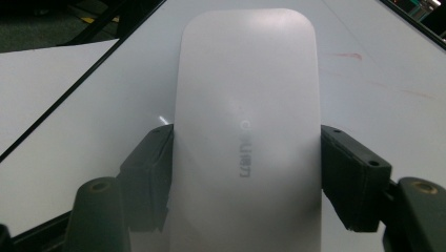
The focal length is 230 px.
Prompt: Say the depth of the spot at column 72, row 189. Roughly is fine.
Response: ~22 centimeters

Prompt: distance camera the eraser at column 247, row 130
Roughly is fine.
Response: ~9 centimeters

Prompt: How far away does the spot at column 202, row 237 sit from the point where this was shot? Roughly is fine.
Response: ~9 centimeters

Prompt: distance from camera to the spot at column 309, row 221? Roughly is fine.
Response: ~9 centimeters

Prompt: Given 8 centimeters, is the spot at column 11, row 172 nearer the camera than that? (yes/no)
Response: no

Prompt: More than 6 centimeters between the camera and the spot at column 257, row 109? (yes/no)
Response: yes

